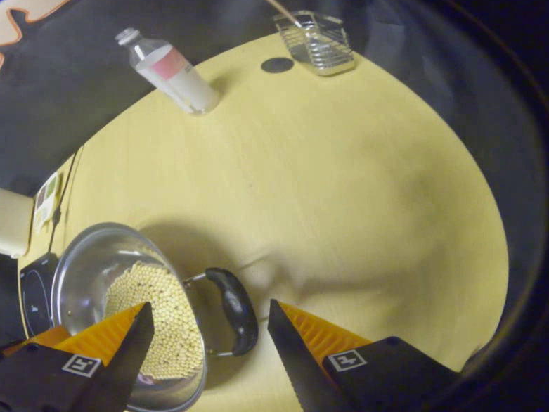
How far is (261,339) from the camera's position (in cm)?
18.8

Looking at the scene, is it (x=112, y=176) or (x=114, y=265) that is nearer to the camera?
(x=114, y=265)

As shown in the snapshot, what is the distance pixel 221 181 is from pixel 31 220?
72.9 centimetres

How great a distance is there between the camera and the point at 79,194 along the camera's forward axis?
1.167 ft

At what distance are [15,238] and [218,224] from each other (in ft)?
2.291

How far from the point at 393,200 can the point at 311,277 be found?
4.70 inches

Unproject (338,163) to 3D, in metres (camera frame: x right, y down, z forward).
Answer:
(0.072, -0.052, 0.239)

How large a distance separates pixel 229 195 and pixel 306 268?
0.413 feet

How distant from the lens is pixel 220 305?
209 mm

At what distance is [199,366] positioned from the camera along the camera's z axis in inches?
7.02

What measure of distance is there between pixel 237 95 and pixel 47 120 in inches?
18.34

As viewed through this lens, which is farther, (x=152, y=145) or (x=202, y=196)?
(x=152, y=145)

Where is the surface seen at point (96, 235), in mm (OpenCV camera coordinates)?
(-199, 37, 196)

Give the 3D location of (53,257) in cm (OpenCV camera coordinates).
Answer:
(-39.9, 11.0, 25.6)

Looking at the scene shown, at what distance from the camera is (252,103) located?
30.4 cm

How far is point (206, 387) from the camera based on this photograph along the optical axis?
0.171m

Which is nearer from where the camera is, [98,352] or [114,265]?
[98,352]

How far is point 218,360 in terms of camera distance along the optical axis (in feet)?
0.606

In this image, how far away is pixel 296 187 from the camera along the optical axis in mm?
241

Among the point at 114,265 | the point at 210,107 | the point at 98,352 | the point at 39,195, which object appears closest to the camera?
the point at 98,352

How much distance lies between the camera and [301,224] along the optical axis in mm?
225

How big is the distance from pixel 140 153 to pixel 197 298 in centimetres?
29.3

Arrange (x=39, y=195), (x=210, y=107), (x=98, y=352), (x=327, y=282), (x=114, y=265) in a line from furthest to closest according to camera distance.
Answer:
(x=39, y=195)
(x=210, y=107)
(x=114, y=265)
(x=327, y=282)
(x=98, y=352)
